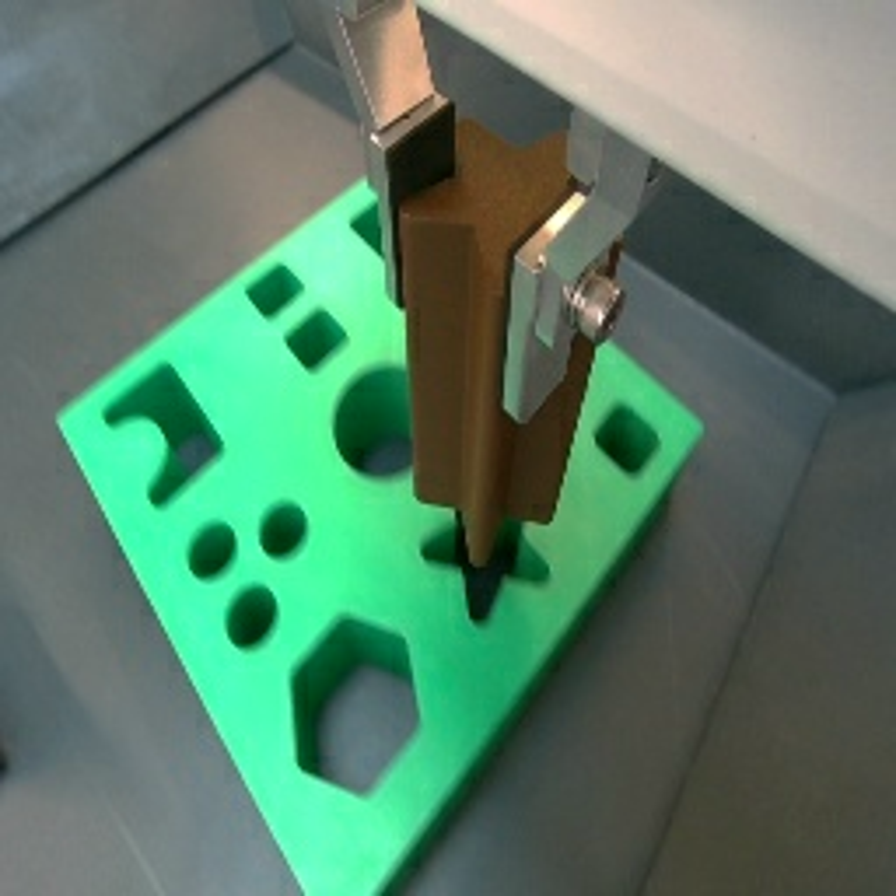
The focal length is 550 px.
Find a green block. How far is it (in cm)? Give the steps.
Position in the image: (229, 460)
Opposite edges: (118, 371), (538, 674)
Span in pixels = √((538 − 118)² + (674 − 371)²) = 518 px
True span ≈ 24.1 cm
Depth = focal length × true span / span in pixels = 550 × 24.1 / 518 = 25.6 cm
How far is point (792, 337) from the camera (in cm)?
34.0
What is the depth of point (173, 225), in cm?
41.4
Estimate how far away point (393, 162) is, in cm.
12.7
